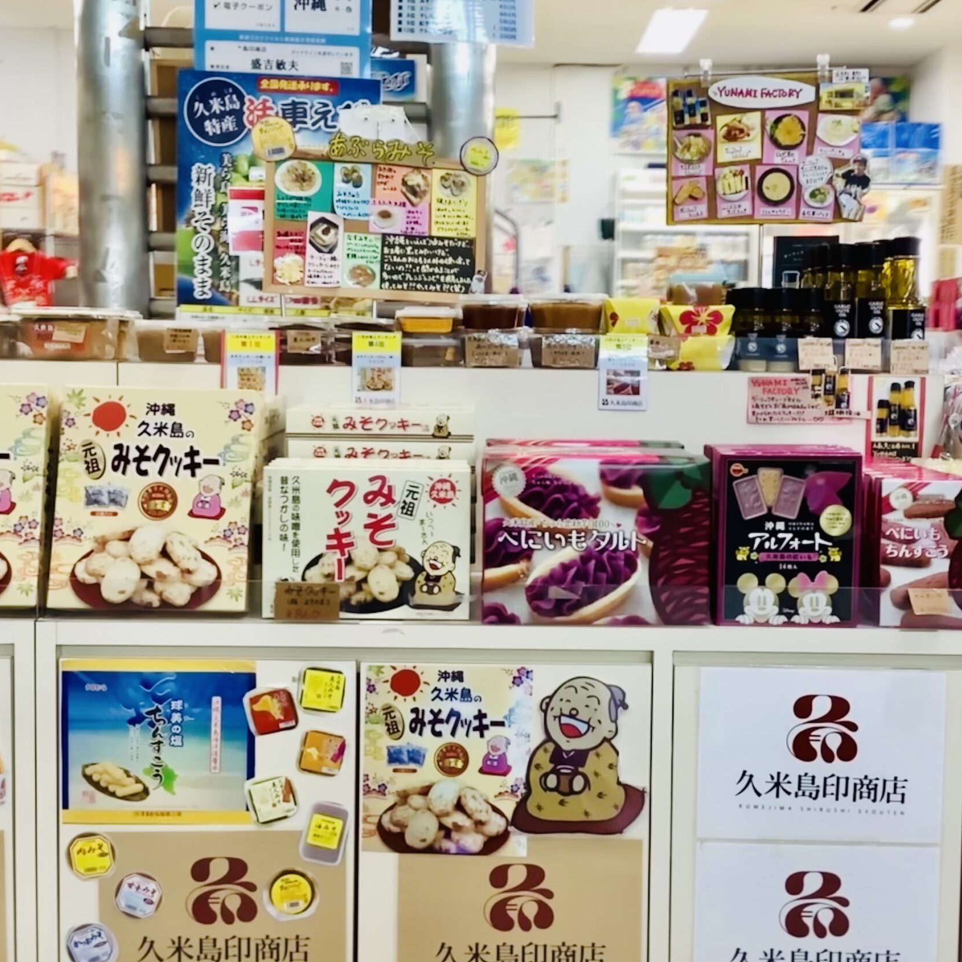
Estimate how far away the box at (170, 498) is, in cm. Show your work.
Endpoints: (156, 388), (156, 610)
Real size ≈ 27.6 cm
Apparent size = 610 - 388 = 222 px
Focal length ≈ 1320 px
Depth = focal length · real size / apparent size = 1320 · 27.6 / 222 = 164.1 cm
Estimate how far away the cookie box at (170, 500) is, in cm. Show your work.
Endpoints: (156, 388), (156, 610)
Real size ≈ 27.6 cm
Apparent size = 610 - 388 = 222 px
Depth = focal length · real size / apparent size = 1320 · 27.6 / 222 = 164.1 cm
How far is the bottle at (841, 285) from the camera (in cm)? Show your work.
Endpoints: (839, 243), (839, 339)
Real size ≈ 14.0 cm
Apparent size = 339 - 243 = 96 px
Depth = focal length · real size / apparent size = 1320 · 14.0 / 96 = 192.5 cm
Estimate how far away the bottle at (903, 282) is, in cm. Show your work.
Endpoints: (904, 236), (907, 339)
Real size ≈ 15.9 cm
Apparent size = √((907 - 904)² + (339 - 236)²) = 103 px
Depth = focal length · real size / apparent size = 1320 · 15.9 / 103 = 203.8 cm
